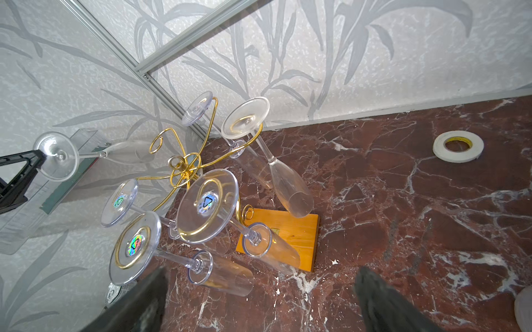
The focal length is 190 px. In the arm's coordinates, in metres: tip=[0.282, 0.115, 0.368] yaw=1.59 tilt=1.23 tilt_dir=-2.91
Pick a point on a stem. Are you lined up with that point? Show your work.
Stem: pixel (194, 264)
Where the gripper would land if lowered vertically: (357, 318)
Error right in the picture ≈ -0.174 m
Error up in the picture ≈ 0.053 m
Picture right, in the arm's axes = (cos(yaw), sin(yaw)) = (cos(1.59), sin(1.59)) = (-0.019, 1.000)
Picture up, in the arm's axes = (-sin(yaw), cos(yaw)) = (-1.000, -0.019)
Move = error right × picture right + error up × picture up = -0.174 × (-0.019, 1.000) + 0.053 × (-1.000, -0.019) = (-0.050, -0.175) m
New position = tip + move = (0.282, 0.115) + (-0.050, -0.175) = (0.232, -0.060) m
Length of the move = √((-0.050)² + (-0.175)²) = 0.182 m
Lined up (within 0.02 m)? 0.182 ≥ 0.02, so no
